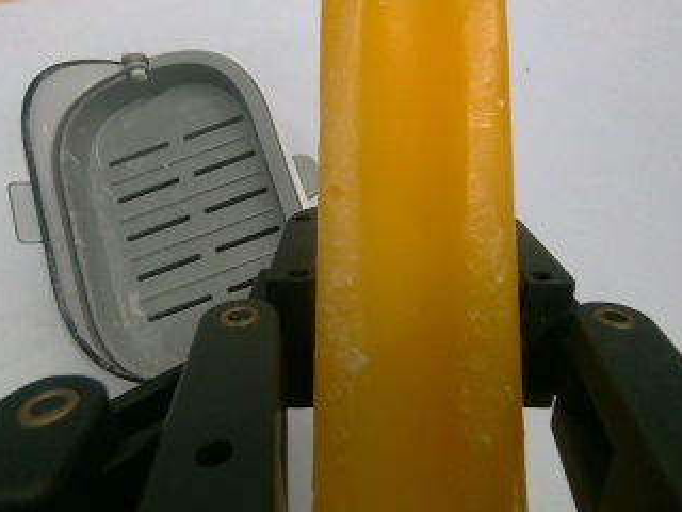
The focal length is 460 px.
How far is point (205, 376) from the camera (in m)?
0.063
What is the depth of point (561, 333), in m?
0.083
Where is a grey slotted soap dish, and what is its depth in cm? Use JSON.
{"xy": [169, 186], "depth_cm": 18.0}
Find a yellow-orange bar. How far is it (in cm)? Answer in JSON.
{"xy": [418, 434], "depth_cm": 7.0}
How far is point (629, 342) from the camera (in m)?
0.070
